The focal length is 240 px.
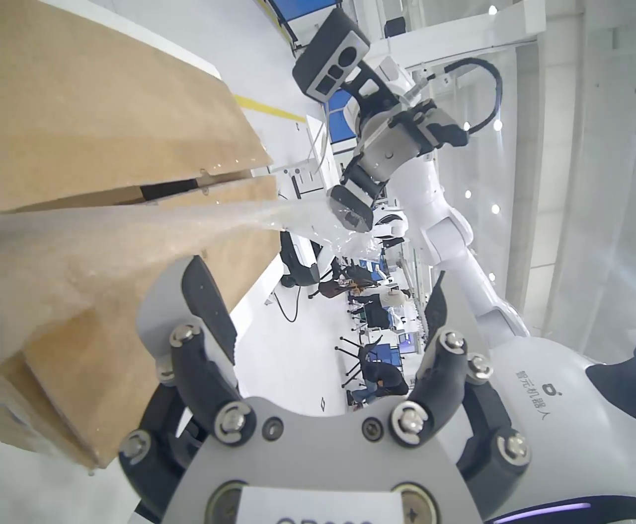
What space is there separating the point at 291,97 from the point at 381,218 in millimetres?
3159

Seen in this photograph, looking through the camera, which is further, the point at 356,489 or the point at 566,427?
the point at 566,427

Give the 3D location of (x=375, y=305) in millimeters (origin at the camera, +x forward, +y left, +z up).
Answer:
(4501, -971, -828)

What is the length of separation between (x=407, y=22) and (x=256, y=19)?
3550 millimetres

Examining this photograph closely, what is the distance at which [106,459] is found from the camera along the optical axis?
0.355ft

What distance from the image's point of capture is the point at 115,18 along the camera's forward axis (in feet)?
1.006

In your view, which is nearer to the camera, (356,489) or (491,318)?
(356,489)

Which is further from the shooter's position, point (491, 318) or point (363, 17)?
point (363, 17)

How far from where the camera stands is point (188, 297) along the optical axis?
8.6 cm

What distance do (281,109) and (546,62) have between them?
4260mm

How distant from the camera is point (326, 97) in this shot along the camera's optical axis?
22.8 centimetres

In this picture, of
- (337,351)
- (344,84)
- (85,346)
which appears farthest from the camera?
(337,351)

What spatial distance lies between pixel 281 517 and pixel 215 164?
23.2 cm

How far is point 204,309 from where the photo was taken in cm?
9.1

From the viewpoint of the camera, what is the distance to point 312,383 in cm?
263.9

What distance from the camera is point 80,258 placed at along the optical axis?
9.8cm

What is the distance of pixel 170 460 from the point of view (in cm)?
6.1

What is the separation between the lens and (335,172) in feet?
7.111

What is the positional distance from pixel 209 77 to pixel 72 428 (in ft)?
1.078

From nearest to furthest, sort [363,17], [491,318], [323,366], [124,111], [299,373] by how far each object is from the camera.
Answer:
[124,111] < [491,318] < [299,373] < [323,366] < [363,17]

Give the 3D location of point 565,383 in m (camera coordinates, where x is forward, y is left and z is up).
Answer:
(0.321, -0.358, -0.182)

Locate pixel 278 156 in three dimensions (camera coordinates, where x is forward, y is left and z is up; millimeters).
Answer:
(2821, 548, 1270)

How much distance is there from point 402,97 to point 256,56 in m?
3.349
